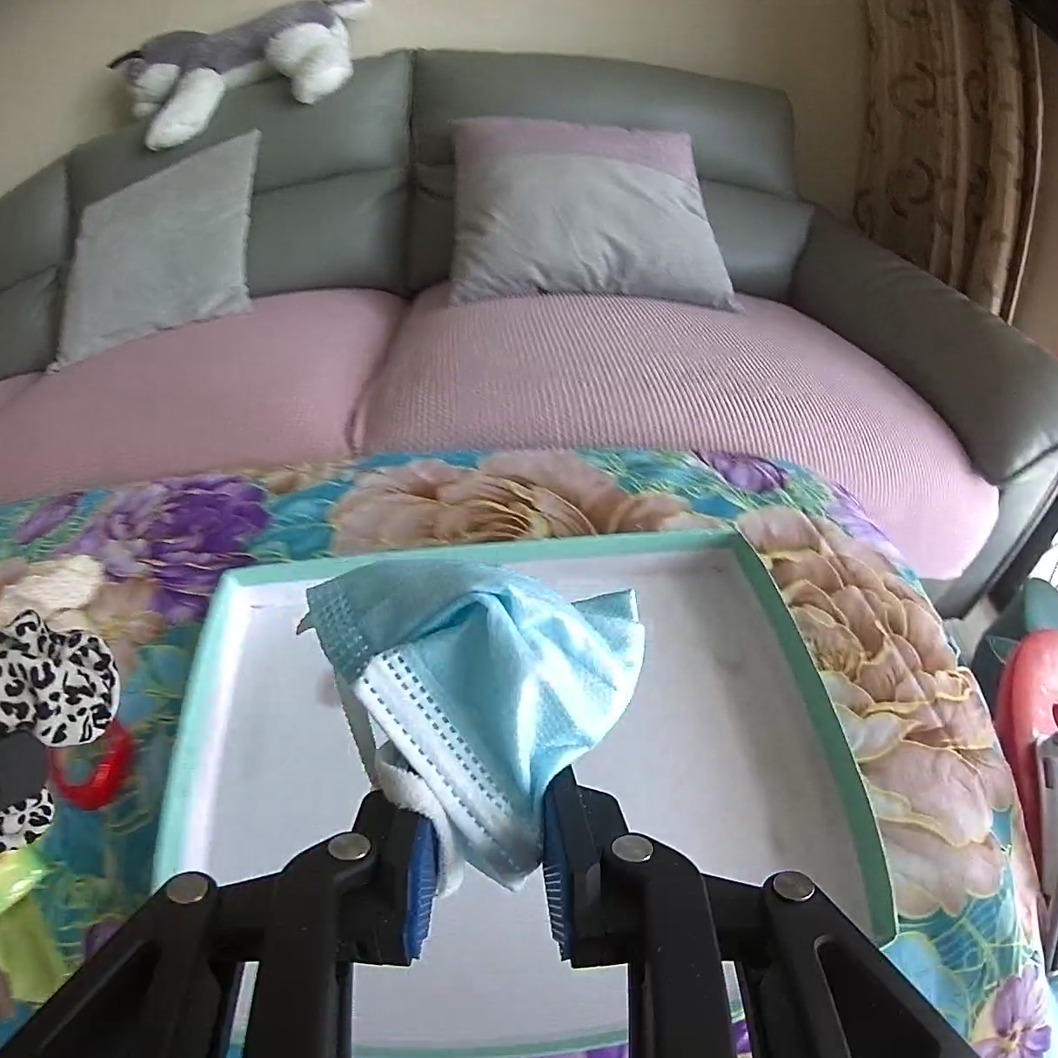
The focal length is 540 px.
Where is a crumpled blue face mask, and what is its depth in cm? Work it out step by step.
Pixel: (492, 678)
Edge pixels: (436, 834), (486, 565)
Size in pixels = sqrt((486 - 436)^2 + (834 - 565)^2) = 274 px
Physical size: about 5.1 cm
Depth = focal length * physical size / size in pixels = 540 * 5.1 / 274 = 10.1 cm
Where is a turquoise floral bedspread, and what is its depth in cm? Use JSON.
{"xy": [559, 498], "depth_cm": 34.7}
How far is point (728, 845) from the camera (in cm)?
19.4
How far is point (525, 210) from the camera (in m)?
0.579
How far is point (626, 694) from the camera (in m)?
0.103
